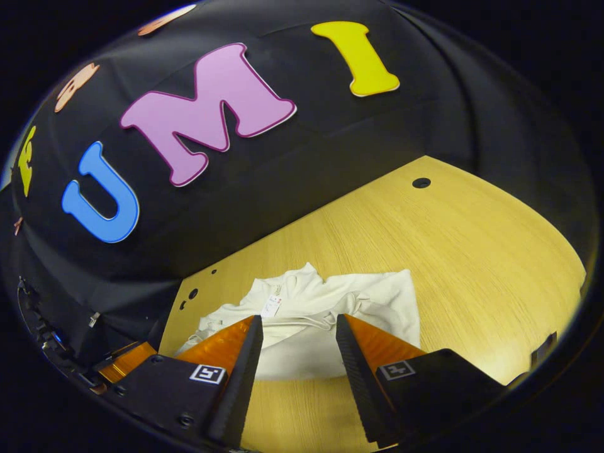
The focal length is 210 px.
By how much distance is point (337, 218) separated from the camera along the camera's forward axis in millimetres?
576

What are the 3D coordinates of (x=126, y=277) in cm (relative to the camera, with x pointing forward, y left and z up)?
(57.2, 72.4, -23.7)

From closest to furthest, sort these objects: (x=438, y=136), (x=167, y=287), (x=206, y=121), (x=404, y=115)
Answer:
(x=206, y=121) → (x=404, y=115) → (x=438, y=136) → (x=167, y=287)

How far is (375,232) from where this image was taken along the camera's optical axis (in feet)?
1.491

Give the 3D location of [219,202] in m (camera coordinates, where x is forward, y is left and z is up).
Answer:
(0.523, 0.229, 0.078)

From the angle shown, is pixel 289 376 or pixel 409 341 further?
pixel 289 376

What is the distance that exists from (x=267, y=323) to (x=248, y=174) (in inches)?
15.94

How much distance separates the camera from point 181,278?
28.33 inches

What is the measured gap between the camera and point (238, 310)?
44.0 cm

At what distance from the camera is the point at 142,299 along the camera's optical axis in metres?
0.620

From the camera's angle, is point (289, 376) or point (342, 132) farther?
point (342, 132)

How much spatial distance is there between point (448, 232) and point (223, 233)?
62.0cm

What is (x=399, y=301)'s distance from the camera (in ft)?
0.894

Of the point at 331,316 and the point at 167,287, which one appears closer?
the point at 331,316

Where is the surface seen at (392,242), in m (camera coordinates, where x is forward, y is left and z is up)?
(0.401, -0.196, -0.038)

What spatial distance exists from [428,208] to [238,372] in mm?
498

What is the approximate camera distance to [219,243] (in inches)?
25.06

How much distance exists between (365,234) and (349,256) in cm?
7.5

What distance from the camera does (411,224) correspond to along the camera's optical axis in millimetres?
408

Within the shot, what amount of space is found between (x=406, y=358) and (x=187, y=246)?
2.262ft

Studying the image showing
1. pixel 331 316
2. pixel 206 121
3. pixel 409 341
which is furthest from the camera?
pixel 206 121

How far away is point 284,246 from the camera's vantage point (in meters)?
0.596

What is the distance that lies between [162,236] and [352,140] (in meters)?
0.661
